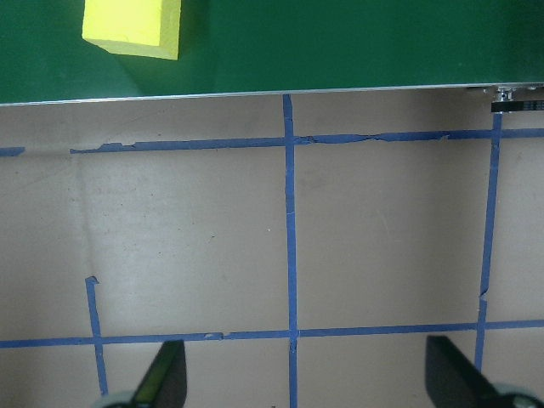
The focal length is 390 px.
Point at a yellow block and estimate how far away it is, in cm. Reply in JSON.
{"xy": [132, 26], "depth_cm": 32.5}
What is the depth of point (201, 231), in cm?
49.8
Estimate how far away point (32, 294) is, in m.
0.51
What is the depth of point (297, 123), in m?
0.47
